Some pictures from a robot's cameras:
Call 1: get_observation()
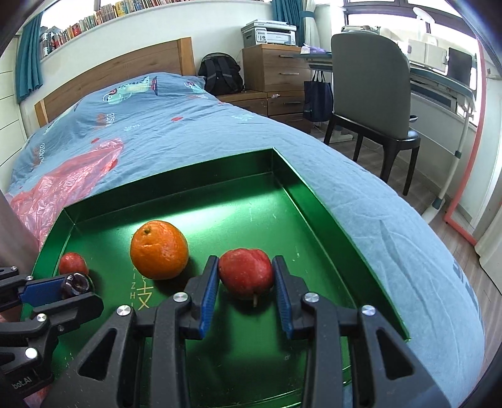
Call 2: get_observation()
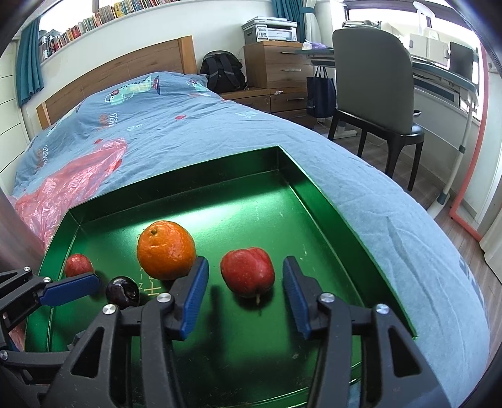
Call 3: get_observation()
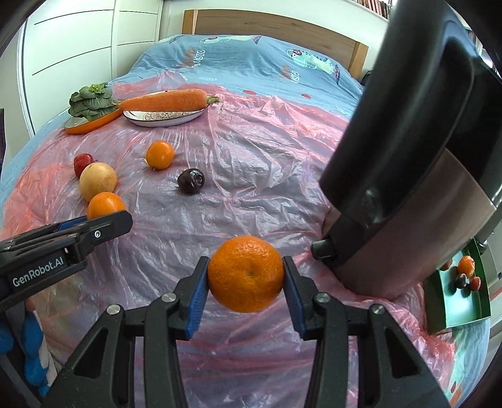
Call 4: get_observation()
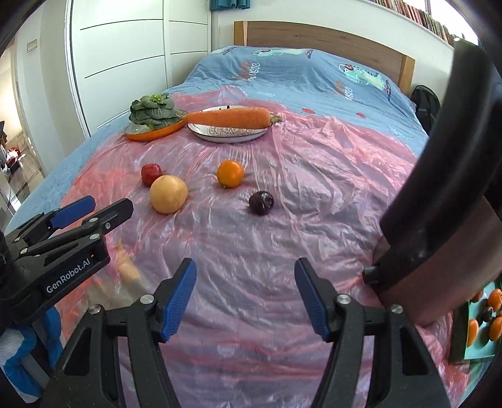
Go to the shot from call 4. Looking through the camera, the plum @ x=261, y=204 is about 23 centimeters away.
